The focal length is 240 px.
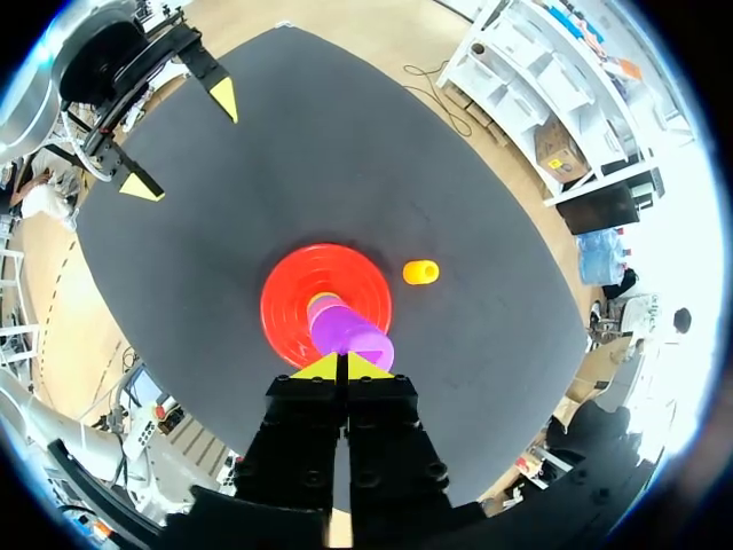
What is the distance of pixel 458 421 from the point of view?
1.103 ft

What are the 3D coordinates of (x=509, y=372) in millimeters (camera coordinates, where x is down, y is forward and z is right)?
(199, 355, 296)

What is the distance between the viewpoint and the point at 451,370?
0.34 metres

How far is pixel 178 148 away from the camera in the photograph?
294mm

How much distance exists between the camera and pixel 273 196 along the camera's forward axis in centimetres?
31.6

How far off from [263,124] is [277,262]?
0.23 meters

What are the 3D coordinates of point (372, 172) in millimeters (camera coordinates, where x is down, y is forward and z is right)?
(-140, 338, 30)

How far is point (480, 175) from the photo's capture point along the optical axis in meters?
0.37

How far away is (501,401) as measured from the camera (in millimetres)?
350

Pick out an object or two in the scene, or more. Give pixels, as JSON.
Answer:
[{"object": "purple cylinder", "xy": [349, 335]}]

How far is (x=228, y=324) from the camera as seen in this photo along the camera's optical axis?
0.30 m

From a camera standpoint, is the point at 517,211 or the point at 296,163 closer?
the point at 296,163

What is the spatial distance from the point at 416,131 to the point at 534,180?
1.47 metres

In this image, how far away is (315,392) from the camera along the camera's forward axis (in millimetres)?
87

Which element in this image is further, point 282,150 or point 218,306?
point 282,150

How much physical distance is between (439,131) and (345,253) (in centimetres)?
28.2

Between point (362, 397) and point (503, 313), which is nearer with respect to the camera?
point (362, 397)

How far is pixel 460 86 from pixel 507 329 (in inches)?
56.49
